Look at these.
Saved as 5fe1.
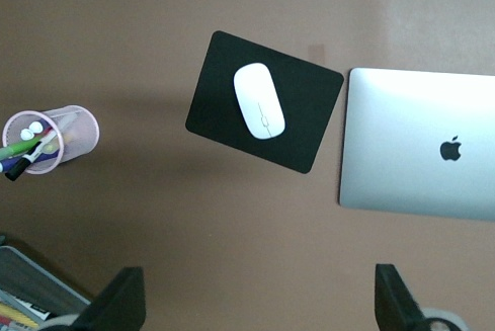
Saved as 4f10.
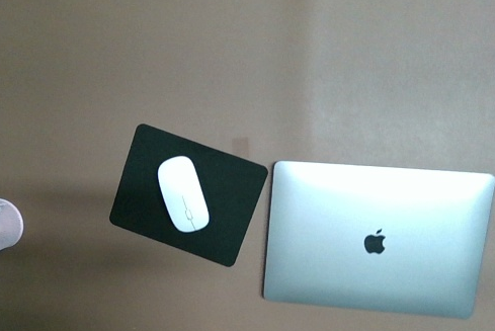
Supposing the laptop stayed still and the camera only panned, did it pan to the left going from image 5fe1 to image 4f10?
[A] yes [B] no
[B]

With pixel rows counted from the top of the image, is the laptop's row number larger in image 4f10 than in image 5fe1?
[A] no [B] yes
[B]

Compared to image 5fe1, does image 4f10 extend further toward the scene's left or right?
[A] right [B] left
[A]

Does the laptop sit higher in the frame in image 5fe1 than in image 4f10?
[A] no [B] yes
[B]

